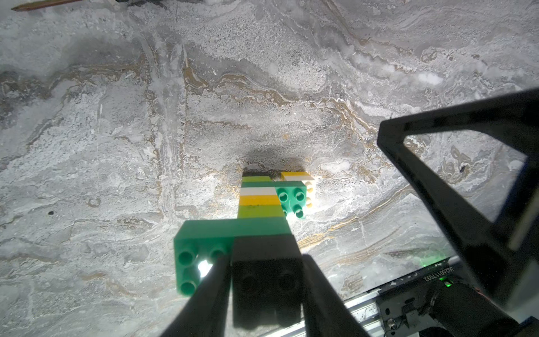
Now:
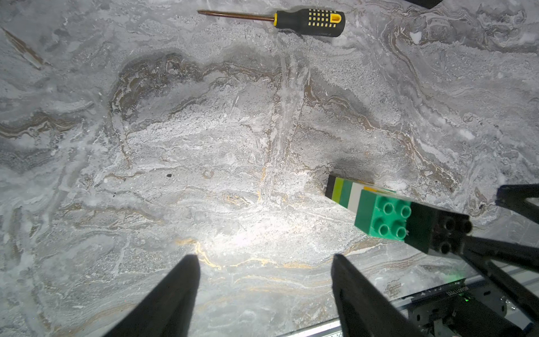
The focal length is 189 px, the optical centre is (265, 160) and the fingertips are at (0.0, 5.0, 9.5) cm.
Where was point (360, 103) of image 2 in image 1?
[264, 73]
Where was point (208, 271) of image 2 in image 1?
[127, 301]
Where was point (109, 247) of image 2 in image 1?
[15, 295]
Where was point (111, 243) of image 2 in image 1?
[16, 291]
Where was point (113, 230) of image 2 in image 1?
[12, 279]
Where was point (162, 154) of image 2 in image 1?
[34, 191]
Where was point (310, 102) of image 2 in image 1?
[195, 90]
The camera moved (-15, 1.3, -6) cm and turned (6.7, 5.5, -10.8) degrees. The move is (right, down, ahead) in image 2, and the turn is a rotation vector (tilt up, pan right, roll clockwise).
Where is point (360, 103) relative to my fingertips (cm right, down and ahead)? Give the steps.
In image 1: (264, 73)
Lens distortion: small
With the camera's turn undone = (264, 73) rotated by (-6.7, -5.5, 10.8) degrees = (260, 98)
Parallax in x = 260 - 360 = -100 px
Pixels from centre = 260 - 265 = -5 px
Depth = (focal length * move right - pixels from centre * move ahead) / parallax = (189 * (-15) - (-5) * (-6)) / (-100) = (-2835 - 30) / (-100) = -2865 / (-100) = 28.6 cm
Right of the camera ≈ 14.3 cm
Down from the camera ≈ -8.0 cm
Offset = (right, down, depth) - fingertips = (14.3, -8.0, 28.6) - (0.0, 5.0, 9.5) = (14.3, -13.0, 19.1) cm
Between the fingers? no
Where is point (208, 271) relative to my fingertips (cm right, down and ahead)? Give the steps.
In image 1: (127, 301)
Lens distortion: small
With the camera's turn undone = (127, 301) rotated by (-6.7, -5.5, 10.8) degrees = (49, 317)
Parallax in x = 49 - 208 = -159 px
Pixels from centre = 49 - 265 = -216 px
Depth = (focal length * move right - pixels from centre * move ahead) / parallax = (189 * (-15) - (-216) * (-6)) / (-159) = (-2835 - 1296) / (-159) = -4131 / (-159) = 26.0 cm
Right of the camera ≈ -7.9 cm
Down from the camera ≈ 14.4 cm
Offset = (right, down, depth) - fingertips = (-7.9, 14.4, 26.0) - (0.0, 5.0, 9.5) = (-7.9, 9.4, 16.5) cm
Between the fingers? no
